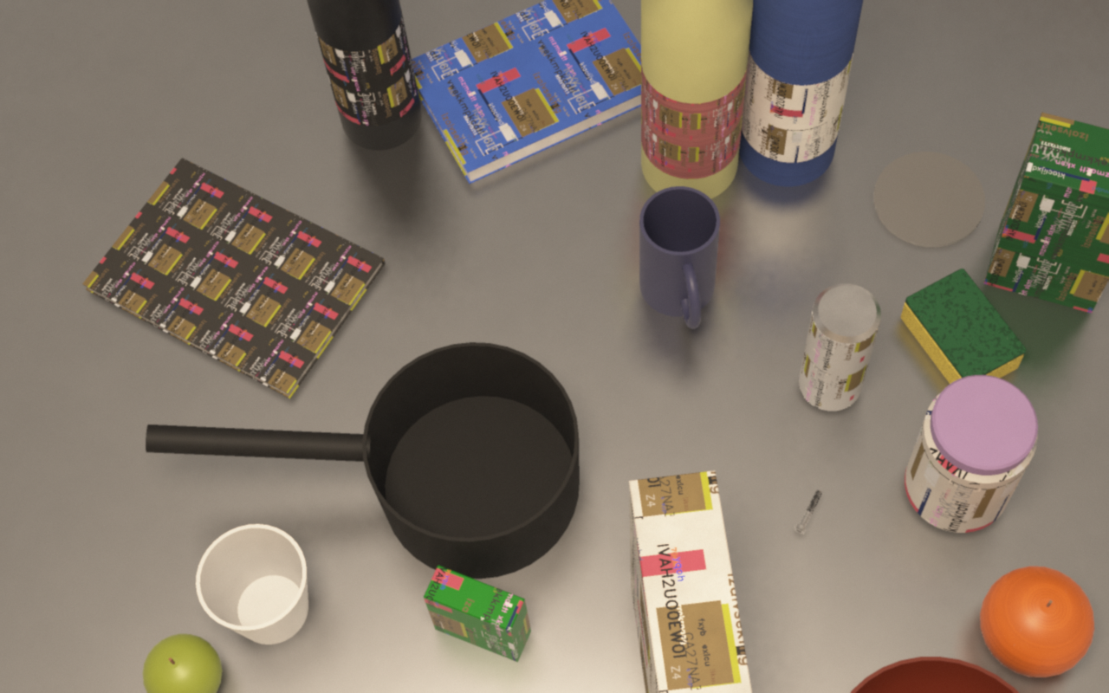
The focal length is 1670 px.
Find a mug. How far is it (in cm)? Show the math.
Pixel: (678, 272)
Edges: (639, 257), (716, 257)
Span in pixels = 716 - 639 = 77 px
Real span ≈ 6.4 cm
Depth = focal length × real span / span in pixels = 1670 × 6.4 / 77 = 138.8 cm
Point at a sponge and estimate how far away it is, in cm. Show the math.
Pixel: (962, 329)
Edges: (929, 356), (994, 308)
Span in pixels = √((994 - 929)² + (356 - 308)²) = 81 px
Real span ≈ 6.7 cm
Depth = focal length × real span / span in pixels = 1670 × 6.7 / 81 = 138.1 cm
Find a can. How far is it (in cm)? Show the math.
Pixel: (839, 346)
Edges: (806, 339), (870, 355)
Span in pixels = √((870 - 806)² + (355 - 339)²) = 66 px
Real span ≈ 5.1 cm
Depth = focal length × real span / span in pixels = 1670 × 5.1 / 66 = 129.0 cm
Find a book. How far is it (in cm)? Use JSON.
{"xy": [235, 276], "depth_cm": 147.7}
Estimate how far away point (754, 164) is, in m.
1.497
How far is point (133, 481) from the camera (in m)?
1.404
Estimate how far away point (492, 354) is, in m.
1.351
